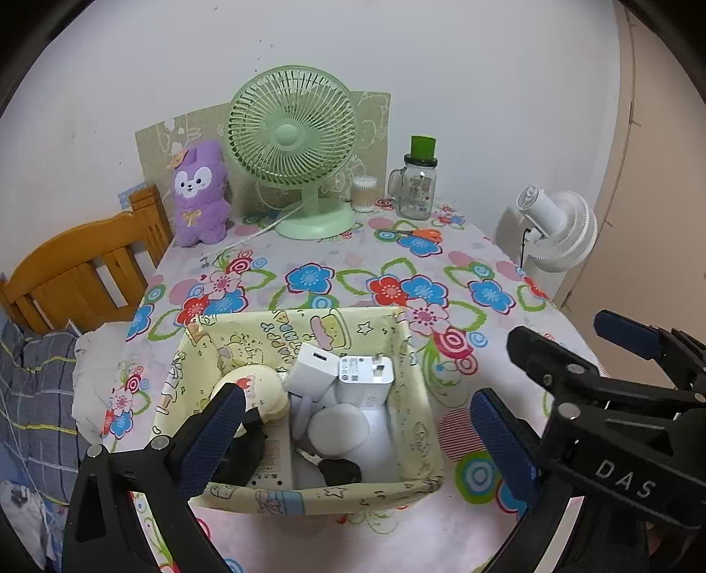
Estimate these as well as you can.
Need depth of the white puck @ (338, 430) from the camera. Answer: 0.223 m
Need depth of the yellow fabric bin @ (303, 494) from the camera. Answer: 0.125 m
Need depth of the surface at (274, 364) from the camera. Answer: 0.262 m
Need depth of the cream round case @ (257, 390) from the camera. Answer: 0.230 m
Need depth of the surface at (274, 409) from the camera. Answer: 0.212 m
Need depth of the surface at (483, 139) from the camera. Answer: 0.607 m
